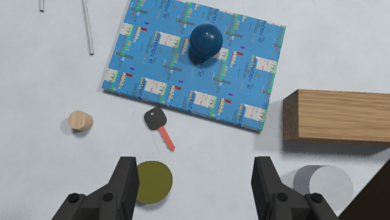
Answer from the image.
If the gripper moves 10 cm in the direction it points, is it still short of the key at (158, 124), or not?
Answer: Yes.
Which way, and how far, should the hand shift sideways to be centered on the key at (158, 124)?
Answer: My estimate is 4.5 cm to the left.
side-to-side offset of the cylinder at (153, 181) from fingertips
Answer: Around 4.5 cm to the left.
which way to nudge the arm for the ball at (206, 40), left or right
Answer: It's right for the ball at (206, 40).
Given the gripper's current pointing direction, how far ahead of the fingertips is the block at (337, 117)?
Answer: About 13.5 cm along the axis.
